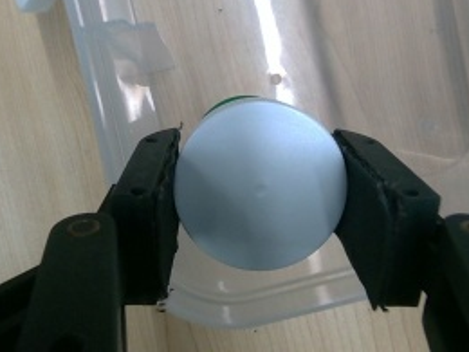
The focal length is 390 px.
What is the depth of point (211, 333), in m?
0.22
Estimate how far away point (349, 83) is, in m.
0.22
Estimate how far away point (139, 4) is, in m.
0.21
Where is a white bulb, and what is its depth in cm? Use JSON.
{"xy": [260, 179], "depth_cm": 8.7}
